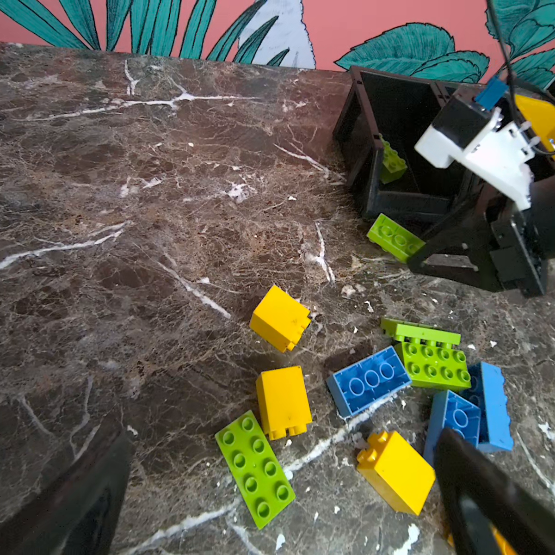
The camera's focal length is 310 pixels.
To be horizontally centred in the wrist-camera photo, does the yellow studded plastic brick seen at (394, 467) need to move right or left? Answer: Left
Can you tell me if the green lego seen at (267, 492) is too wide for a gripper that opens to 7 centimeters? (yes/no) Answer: No
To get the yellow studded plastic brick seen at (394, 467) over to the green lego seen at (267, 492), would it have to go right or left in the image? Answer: Left
